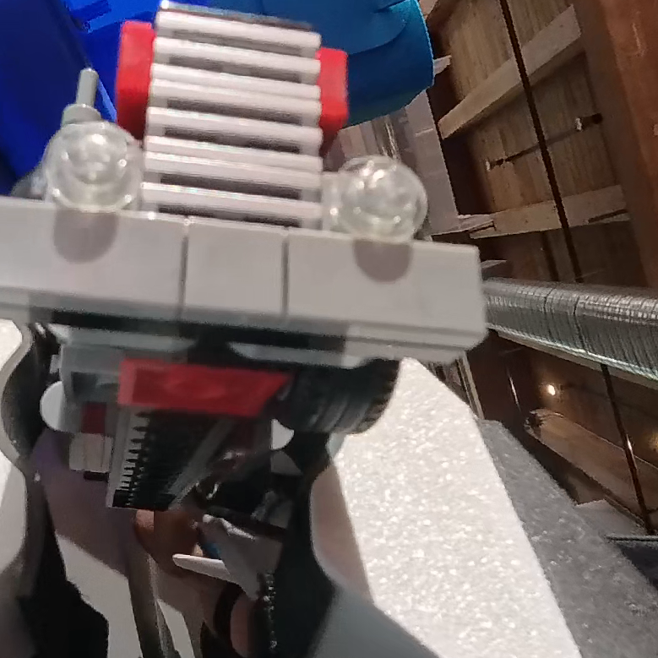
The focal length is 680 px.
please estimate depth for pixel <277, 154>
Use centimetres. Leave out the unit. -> 7.3
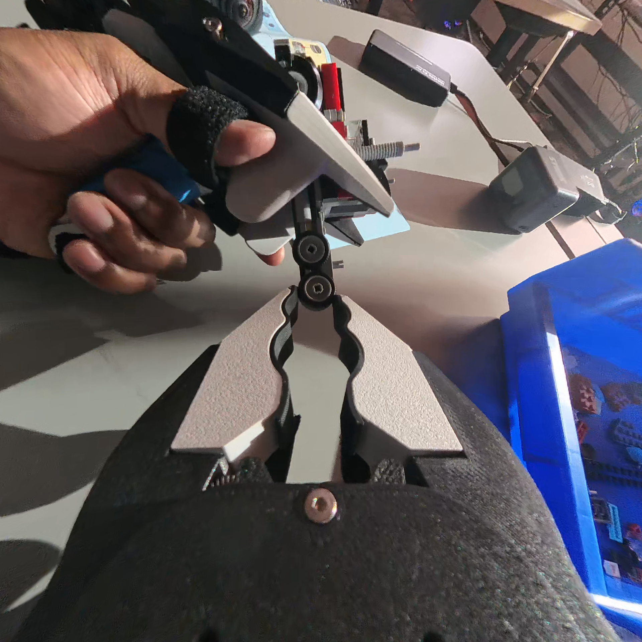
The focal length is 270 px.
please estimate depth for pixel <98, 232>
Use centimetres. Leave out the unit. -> 11.7
